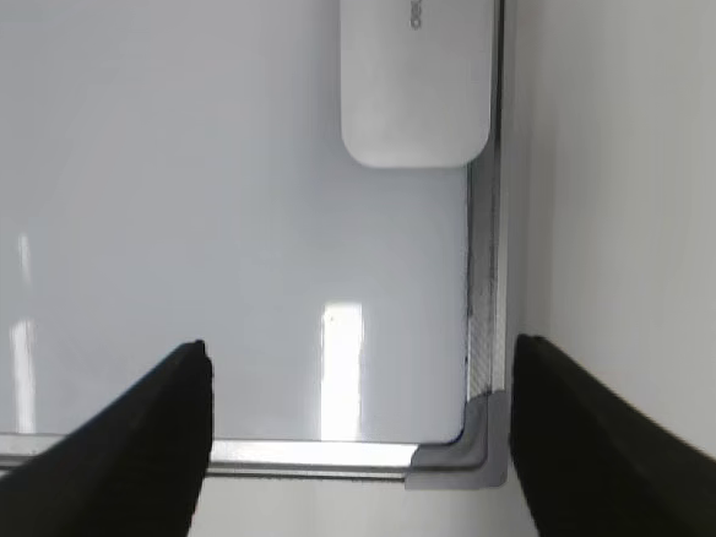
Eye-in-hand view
can see the eraser: Yes
foreground pick, the spot at pixel 597,28 vs the spot at pixel 6,520: spot at pixel 6,520
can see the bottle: No
